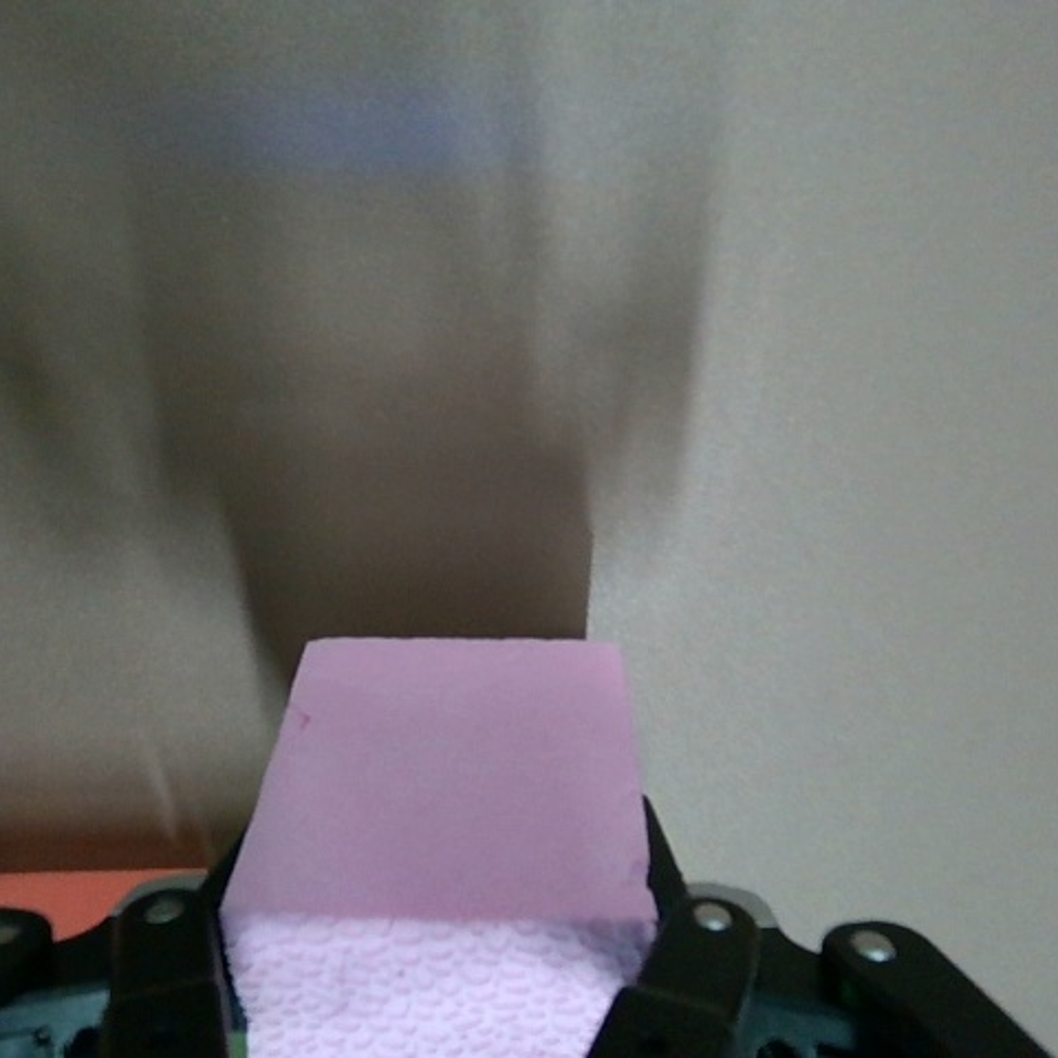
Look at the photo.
**If a person looks straight into the lens, is the orange block at pixel (73,898) on their left side relative to the pink block at pixel (455,776)?
[A] no
[B] yes**
A

**A helper must lay a rope straight from the camera to one object. Which requires the longest rope, the pink block at pixel (455,776) or the orange block at pixel (73,898)?
[A] the pink block
[B] the orange block**
B

**After turning the printed photo 180 degrees, which side of the pink block at pixel (455,776) is the orange block at pixel (73,898) on, right or left?
[A] left
[B] right**
B

**A list sorted from nearest to farthest from the camera puts the pink block at pixel (455,776) before the orange block at pixel (73,898). Is that order correct or wrong?
[A] correct
[B] wrong**
A

